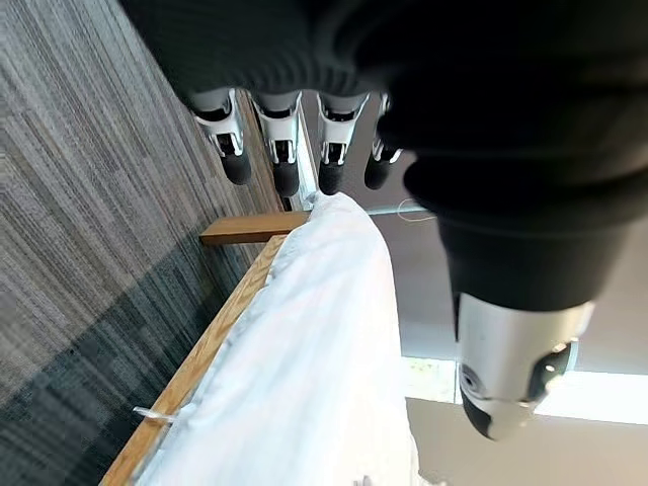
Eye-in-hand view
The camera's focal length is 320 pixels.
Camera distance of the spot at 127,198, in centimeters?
about 72.6 cm
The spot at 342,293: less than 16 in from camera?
nope
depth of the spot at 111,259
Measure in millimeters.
about 692 mm
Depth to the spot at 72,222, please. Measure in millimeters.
about 619 mm
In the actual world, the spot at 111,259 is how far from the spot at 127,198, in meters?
about 0.144 m
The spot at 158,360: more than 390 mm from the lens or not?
yep
